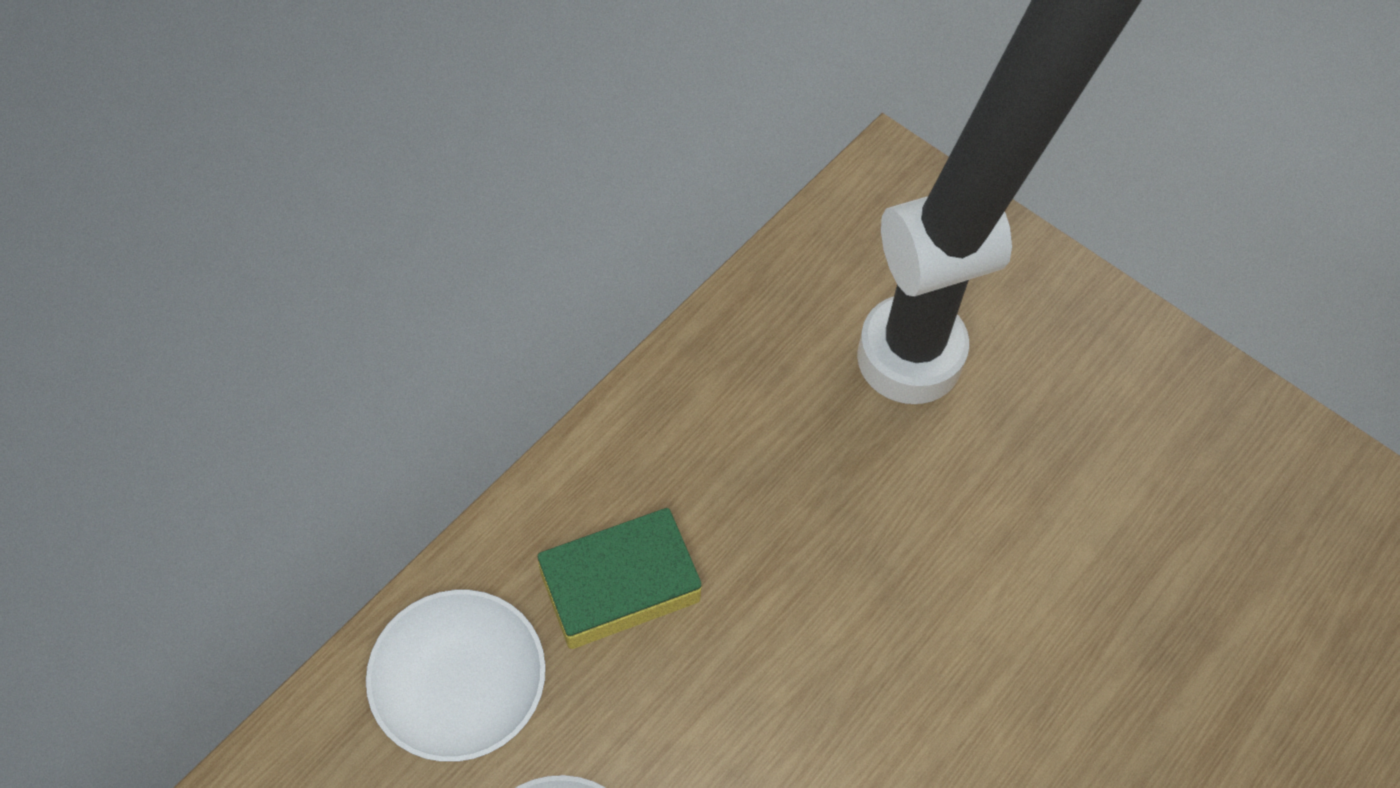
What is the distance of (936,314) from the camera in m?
1.018

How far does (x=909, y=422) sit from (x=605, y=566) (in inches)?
10.06

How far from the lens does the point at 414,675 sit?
983mm

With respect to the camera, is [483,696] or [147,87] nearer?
[483,696]

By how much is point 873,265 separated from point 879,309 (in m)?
0.072

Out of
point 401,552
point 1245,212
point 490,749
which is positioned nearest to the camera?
point 490,749

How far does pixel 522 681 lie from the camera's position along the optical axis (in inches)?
38.47

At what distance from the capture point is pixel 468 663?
98.8 cm

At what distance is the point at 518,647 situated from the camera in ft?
3.234

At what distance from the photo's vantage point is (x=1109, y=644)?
1.012 metres

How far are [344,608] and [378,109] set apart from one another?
2.452ft

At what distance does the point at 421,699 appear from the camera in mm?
976

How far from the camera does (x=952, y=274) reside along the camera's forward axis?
3.151 feet

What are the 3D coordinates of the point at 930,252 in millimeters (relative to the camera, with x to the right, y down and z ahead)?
(147, -90, 945)

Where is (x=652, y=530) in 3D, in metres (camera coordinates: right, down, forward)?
(-0.032, 0.093, 1.009)

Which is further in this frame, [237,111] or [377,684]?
[237,111]

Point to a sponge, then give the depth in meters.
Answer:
(619, 577), 0.992 meters

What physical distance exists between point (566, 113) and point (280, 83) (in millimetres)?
411
